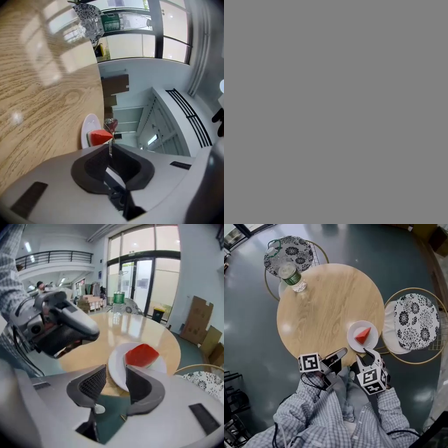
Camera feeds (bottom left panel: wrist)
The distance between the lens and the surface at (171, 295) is 59.2 in.
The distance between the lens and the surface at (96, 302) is 114.2 in.
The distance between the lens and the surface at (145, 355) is 4.9 in.
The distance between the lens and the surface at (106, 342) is 8.9 in.
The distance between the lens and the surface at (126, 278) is 90.9 in.
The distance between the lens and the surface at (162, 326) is 13.9 in.
